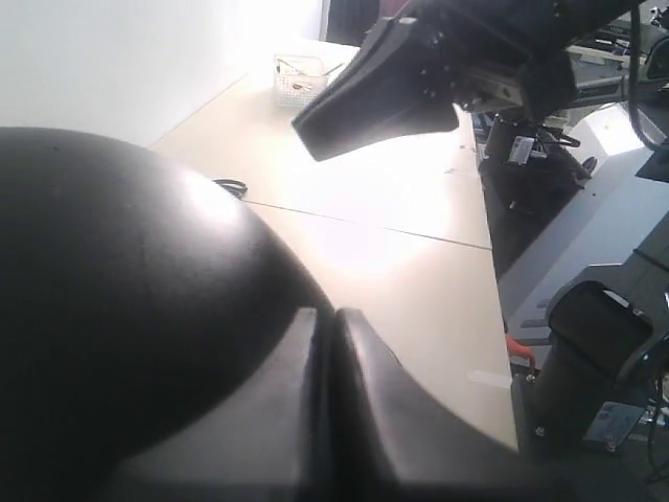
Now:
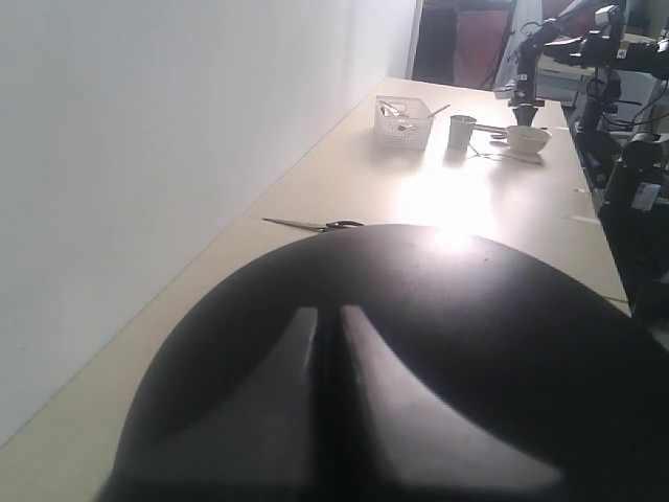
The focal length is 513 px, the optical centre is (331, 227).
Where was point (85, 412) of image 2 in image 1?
out of view
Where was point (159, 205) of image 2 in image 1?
out of view
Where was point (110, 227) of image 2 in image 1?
out of view
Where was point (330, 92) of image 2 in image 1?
[221, 48]
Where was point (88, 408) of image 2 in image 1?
out of view
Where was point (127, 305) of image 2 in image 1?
out of view
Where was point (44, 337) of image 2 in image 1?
out of view
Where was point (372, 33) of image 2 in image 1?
out of view
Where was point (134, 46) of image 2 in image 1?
out of view
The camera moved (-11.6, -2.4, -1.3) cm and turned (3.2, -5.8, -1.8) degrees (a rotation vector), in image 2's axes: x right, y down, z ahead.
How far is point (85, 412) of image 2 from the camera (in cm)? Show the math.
Match in image 1: out of view, so can't triangulate
Estimated depth ≈ 53.7 cm
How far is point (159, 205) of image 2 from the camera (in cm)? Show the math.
Match in image 1: out of view, so can't triangulate
Estimated depth ≈ 65.5 cm
